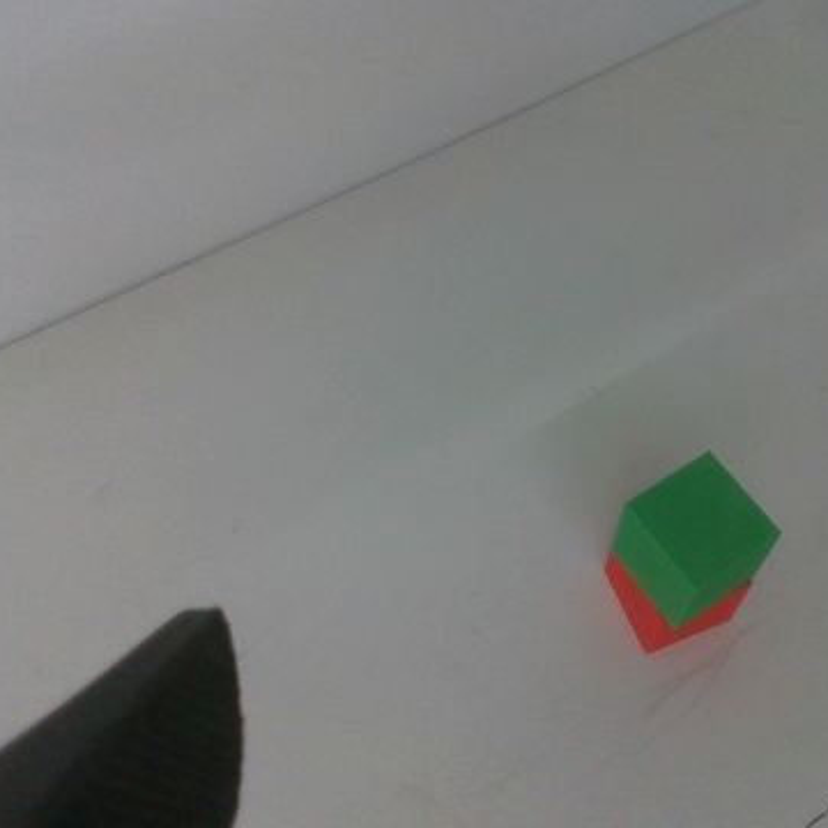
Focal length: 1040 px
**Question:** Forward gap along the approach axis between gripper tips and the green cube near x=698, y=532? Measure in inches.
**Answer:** That'd be 12.1 inches.

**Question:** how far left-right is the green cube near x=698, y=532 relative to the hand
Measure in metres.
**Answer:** Just about 0.072 metres to the right.

